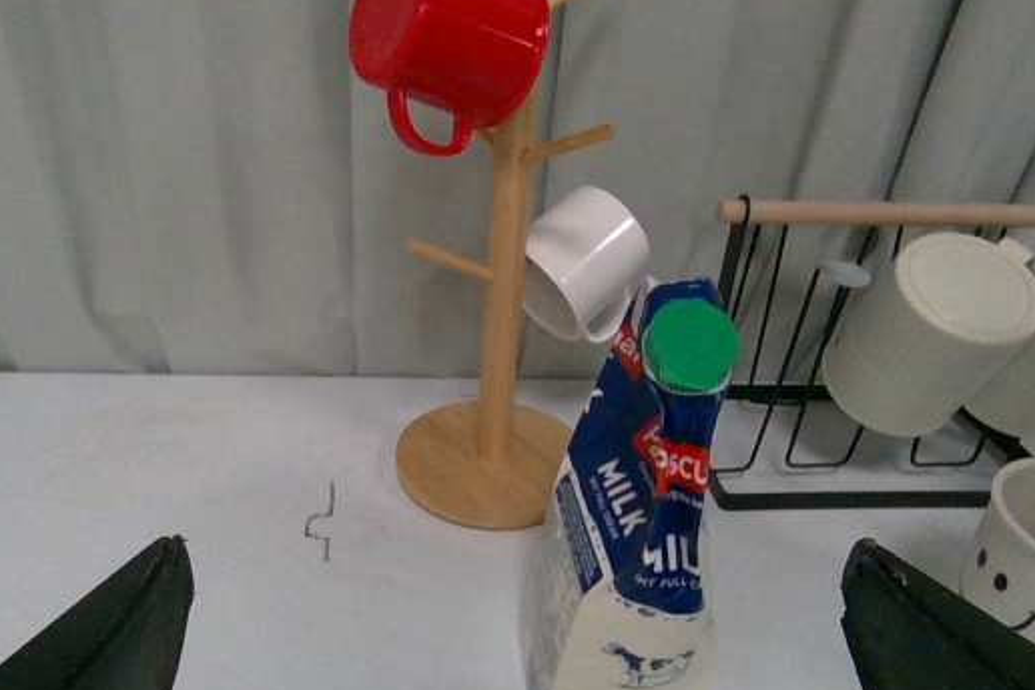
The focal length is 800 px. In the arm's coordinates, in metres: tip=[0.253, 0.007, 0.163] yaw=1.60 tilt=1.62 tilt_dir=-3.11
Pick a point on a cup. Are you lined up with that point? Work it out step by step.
Cup: pixel (1031, 558)
Where the gripper would land if lowered straight down: below the image
Offset right in the image ≈ 0.263 m
Offset up in the image ≈ 0.192 m
Image right, in the arm's axes = (cos(yaw), sin(yaw)) = (cos(1.60), sin(1.60)) = (-0.029, 1.000)
Image up, in the arm's axes = (-sin(yaw), cos(yaw)) = (-1.000, -0.029)
Move = offset right * image right + offset up * image up = 0.263 * (-0.029, 1.000) + 0.192 * (-1.000, -0.029) = (-0.200, 0.257) m
Target = tip + move = (0.253, 0.007) + (-0.200, 0.257) = (0.053, 0.264) m
Distance to move = sqrt((-0.200)^2 + 0.257^2) = 0.326 m
Lined up (within 0.02 m)? 0.326 >= 0.02, so no
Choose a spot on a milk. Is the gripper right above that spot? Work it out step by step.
Milk: pixel (640, 546)
Where the gripper would land if lowered straight down: below the image
Offset right in the image ≈ 0.071 m
Offset up in the image ≈ 0.144 m
Image right, in the arm's axes = (cos(yaw), sin(yaw)) = (cos(1.60), sin(1.60)) = (-0.029, 1.000)
Image up, in the arm's axes = (-sin(yaw), cos(yaw)) = (-1.000, -0.029)
Move = offset right * image right + offset up * image up = 0.071 * (-0.029, 1.000) + 0.144 * (-1.000, -0.029) = (-0.146, 0.067) m
Target = tip + move = (0.253, 0.007) + (-0.146, 0.067) = (0.107, 0.074) m
Distance to move = sqrt((-0.146)^2 + 0.067^2) = 0.161 m
Lined up (within 0.02 m)? 0.161 >= 0.02, so no
